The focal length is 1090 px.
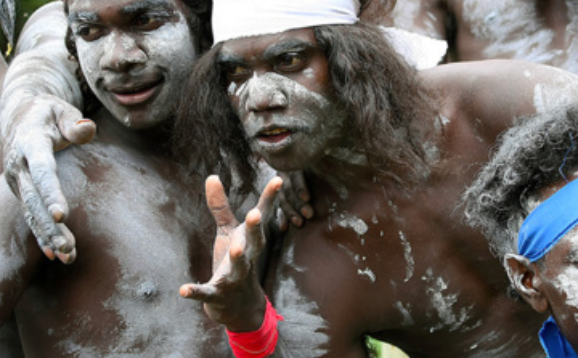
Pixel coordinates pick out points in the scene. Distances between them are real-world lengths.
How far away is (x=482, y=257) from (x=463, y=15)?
3.34ft

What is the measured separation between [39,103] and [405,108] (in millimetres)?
931

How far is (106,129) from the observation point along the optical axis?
9.79ft

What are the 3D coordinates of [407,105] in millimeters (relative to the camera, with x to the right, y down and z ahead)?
(308, -193, 2847)

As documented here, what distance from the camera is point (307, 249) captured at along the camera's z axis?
2967 mm

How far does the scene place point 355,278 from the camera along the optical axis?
2936mm

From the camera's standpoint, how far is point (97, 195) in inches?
111

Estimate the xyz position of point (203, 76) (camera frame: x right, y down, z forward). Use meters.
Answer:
(-0.22, -0.26, 2.81)

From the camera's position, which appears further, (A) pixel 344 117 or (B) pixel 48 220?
(A) pixel 344 117

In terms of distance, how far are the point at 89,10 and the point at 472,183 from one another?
1.09 m

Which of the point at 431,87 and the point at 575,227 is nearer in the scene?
the point at 575,227

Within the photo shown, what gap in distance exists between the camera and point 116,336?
108 inches

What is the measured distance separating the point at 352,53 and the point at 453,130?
35 cm

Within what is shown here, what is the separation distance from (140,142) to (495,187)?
102 centimetres

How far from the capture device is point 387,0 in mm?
3063

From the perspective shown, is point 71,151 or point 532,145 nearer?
point 532,145

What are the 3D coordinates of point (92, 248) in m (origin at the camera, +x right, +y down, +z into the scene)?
(-0.50, 0.17, 2.76)

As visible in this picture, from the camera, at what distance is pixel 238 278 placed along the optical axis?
7.97ft

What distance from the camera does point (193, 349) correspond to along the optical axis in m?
2.80

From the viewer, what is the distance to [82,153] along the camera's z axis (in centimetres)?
287

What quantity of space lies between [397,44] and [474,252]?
23.9 inches
